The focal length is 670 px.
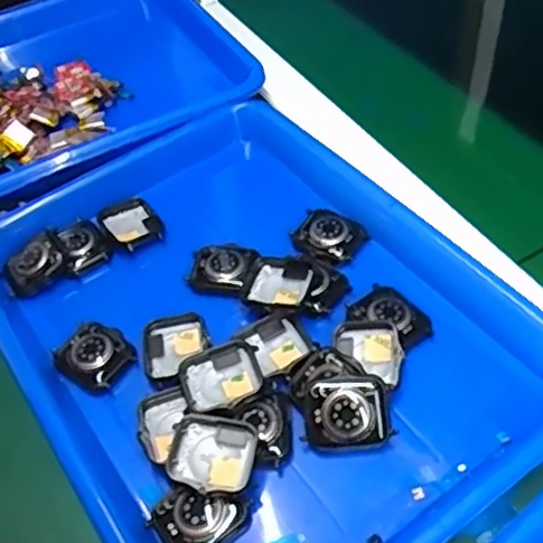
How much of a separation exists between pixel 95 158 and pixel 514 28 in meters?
0.86

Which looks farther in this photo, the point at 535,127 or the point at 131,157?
the point at 535,127

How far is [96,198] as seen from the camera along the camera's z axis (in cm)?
47.9

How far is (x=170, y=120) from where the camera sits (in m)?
0.50

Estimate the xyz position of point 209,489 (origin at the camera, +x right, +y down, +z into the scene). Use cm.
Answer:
(-3.0, 10.7, 32.7)

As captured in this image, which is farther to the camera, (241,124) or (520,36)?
(520,36)

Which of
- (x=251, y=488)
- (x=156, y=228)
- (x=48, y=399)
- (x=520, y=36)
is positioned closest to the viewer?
(x=251, y=488)

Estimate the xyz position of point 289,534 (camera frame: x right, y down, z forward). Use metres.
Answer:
(0.009, 0.128, 0.325)

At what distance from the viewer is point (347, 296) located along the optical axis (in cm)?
41.1

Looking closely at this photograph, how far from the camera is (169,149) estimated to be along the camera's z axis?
49.8cm

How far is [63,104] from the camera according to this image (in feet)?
1.78

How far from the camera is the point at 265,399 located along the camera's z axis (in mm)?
362

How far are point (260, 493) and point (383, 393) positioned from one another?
0.08 m

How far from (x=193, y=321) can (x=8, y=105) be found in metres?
0.26

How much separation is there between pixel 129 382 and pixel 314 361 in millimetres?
110

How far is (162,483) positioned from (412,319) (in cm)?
16.5

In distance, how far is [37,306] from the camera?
0.45m

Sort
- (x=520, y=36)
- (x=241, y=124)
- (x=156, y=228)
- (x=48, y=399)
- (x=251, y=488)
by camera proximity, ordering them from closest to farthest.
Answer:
(x=251, y=488), (x=48, y=399), (x=156, y=228), (x=241, y=124), (x=520, y=36)

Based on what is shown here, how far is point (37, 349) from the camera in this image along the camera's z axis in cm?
40.9

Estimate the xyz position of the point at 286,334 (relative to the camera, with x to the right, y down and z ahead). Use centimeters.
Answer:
(0.9, 3.7, 39.4)

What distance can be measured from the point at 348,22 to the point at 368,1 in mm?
36

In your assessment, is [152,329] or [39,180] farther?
[39,180]

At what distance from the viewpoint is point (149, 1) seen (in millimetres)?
659
